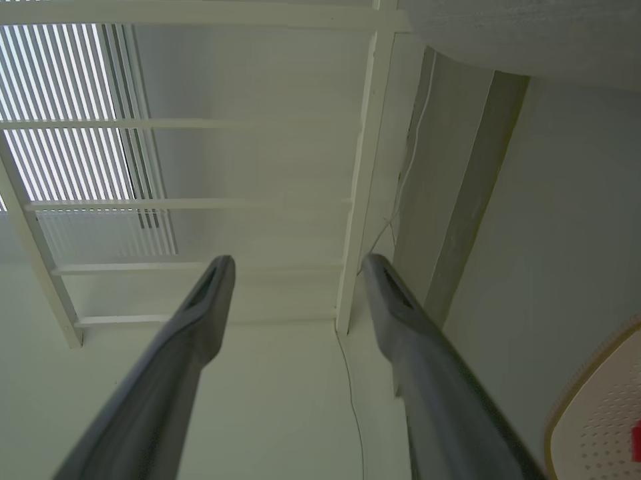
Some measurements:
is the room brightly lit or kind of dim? it's kind of dim, with the brightest light coming in at the top left.
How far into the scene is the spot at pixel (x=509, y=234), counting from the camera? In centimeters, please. 66.3
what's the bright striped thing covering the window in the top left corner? blinds
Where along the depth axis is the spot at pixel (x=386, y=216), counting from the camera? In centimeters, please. 105.4
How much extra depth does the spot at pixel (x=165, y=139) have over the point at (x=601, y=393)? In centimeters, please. 50.5
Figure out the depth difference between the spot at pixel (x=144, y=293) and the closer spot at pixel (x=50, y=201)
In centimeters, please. 22.0
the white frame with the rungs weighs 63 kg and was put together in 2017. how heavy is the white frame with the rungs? it weighs 63 kg.
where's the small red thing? it's in the pale, tan-rimmed thing with little holes at the bottom right.
